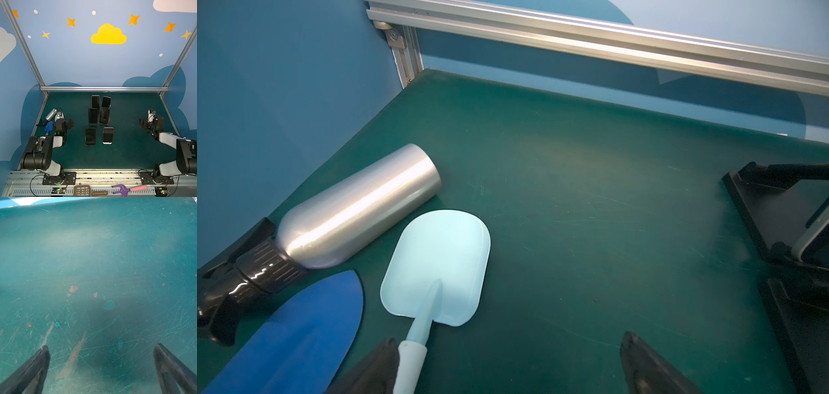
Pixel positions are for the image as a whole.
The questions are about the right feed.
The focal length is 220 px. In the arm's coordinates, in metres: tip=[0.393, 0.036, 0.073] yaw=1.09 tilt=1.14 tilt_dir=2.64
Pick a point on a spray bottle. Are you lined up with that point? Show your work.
Spray bottle: at (357, 208)
Where the gripper would land, going straight down: (500, 365)
Offset right in the image ≈ -0.112 m
Offset up in the image ≈ 0.091 m
Image right, in the arm's axes = (cos(yaw), sin(yaw)) = (cos(1.09), sin(1.09)) = (0.462, 0.887)
Image up, in the arm's axes = (-sin(yaw), cos(yaw)) = (-0.887, 0.462)
Move = offset right · image right + offset up · image up = -0.112 · (0.462, 0.887) + 0.091 · (-0.887, 0.462) = (-0.132, -0.057) m
Target = tip + move = (0.393, 0.036) + (-0.132, -0.057) = (0.261, -0.021) m
Distance to move = √((-0.132)² + (-0.057)²) = 0.144 m
Lined up (within 0.02 m)? 0.144 ≥ 0.02, so no
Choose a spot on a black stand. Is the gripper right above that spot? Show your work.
Black stand: at (765, 208)
Where the gripper would land, going straight down: (500, 365)
Offset right in the image ≈ 0.280 m
Offset up in the image ≈ 0.133 m
Image right, in the arm's axes = (cos(yaw), sin(yaw)) = (cos(1.09), sin(1.09)) = (0.462, 0.887)
Image up, in the arm's axes = (-sin(yaw), cos(yaw)) = (-0.887, 0.462)
Move = offset right · image right + offset up · image up = 0.280 · (0.462, 0.887) + 0.133 · (-0.887, 0.462) = (0.011, 0.310) m
Target = tip + move = (0.393, 0.036) + (0.011, 0.310) = (0.404, 0.346) m
Distance to move = √(0.011² + 0.310²) = 0.310 m
Lined up (within 0.02 m)? 0.310 ≥ 0.02, so no
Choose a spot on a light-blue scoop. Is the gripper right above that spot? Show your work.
Light-blue scoop: at (436, 269)
Where the gripper would land, going straight down: (500, 365)
Offset right in the image ≈ -0.051 m
Offset up in the image ≈ 0.057 m
Image right, in the arm's axes = (cos(yaw), sin(yaw)) = (cos(1.09), sin(1.09)) = (0.462, 0.887)
Image up, in the arm's axes = (-sin(yaw), cos(yaw)) = (-0.887, 0.462)
Move = offset right · image right + offset up · image up = -0.051 · (0.462, 0.887) + 0.057 · (-0.887, 0.462) = (-0.074, -0.019) m
Target = tip + move = (0.393, 0.036) + (-0.074, -0.019) = (0.319, 0.017) m
Distance to move = √((-0.074)² + (-0.019)²) = 0.076 m
Lined up (within 0.02 m)? 0.076 ≥ 0.02, so no
